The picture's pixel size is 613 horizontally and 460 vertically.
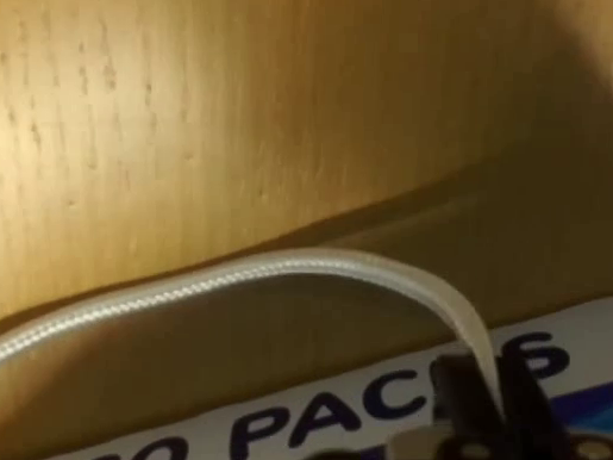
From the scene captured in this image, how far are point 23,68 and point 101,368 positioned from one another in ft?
0.263

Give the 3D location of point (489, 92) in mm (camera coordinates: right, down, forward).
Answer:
(41, -31, 199)

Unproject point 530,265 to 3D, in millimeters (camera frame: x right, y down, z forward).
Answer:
(56, 9, 217)

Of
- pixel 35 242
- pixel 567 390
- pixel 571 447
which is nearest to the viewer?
pixel 571 447

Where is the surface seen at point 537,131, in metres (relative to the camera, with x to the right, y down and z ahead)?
(0.053, -0.022, 0.203)

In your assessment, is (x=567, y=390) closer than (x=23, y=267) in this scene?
Yes

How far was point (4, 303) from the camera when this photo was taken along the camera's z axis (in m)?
0.220

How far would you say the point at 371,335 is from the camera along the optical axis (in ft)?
0.743

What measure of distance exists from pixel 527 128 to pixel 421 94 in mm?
26

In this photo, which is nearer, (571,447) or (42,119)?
(571,447)

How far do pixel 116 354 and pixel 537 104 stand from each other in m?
0.122

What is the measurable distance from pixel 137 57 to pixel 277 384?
0.304ft

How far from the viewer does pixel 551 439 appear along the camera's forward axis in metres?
0.133

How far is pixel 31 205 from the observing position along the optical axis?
0.208m

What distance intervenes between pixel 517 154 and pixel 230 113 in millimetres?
67

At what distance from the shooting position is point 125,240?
0.213 meters

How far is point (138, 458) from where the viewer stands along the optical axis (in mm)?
224

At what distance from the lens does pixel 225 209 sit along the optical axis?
21.0 cm

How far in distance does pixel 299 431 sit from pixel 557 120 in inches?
3.78

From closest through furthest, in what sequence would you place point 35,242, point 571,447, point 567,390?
point 571,447
point 567,390
point 35,242

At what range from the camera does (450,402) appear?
0.146m

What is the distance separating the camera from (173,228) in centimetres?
21.1
